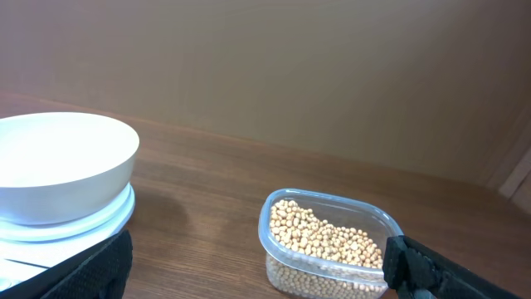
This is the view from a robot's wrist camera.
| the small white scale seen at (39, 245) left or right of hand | left |
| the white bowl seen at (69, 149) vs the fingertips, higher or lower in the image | higher |
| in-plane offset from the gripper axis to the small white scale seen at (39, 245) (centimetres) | left by 22.0, down by 12.4 |
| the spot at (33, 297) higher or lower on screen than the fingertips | lower |
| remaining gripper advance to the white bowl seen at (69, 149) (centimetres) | 25.1 |
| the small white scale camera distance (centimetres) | 26.2 |
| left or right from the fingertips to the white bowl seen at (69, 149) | left |
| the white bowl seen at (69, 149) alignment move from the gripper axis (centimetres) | left by 26.1, down by 7.8 |
